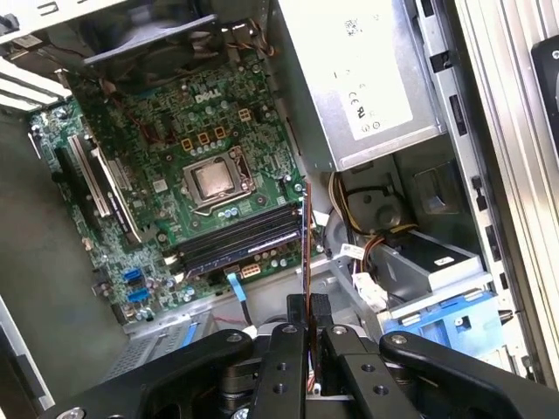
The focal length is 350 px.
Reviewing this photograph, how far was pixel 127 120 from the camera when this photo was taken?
0.358 m

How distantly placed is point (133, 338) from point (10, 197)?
19.6 centimetres

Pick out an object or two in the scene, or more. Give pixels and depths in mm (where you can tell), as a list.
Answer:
- ram (306, 240)
- processor socket (211, 181): 366 mm

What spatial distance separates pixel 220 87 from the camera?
14.16 inches

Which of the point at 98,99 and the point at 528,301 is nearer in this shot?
the point at 528,301

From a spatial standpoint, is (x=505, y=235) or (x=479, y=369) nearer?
(x=479, y=369)

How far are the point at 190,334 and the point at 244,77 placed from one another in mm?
271

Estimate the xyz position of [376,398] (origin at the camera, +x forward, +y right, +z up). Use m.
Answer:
(0.078, 0.022, -0.042)

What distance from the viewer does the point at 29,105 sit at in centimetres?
33.4

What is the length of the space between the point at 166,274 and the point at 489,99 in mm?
337

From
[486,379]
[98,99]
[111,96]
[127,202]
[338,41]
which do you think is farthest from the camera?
[111,96]

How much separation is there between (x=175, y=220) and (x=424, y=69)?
0.275m

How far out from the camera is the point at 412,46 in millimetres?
227

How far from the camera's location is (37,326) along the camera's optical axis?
270 millimetres

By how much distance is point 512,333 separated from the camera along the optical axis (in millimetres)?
250

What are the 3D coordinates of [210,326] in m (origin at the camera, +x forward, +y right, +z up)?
(0.381, -0.078, -0.126)

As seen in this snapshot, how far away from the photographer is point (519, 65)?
1.288 feet

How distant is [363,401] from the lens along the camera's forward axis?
77mm
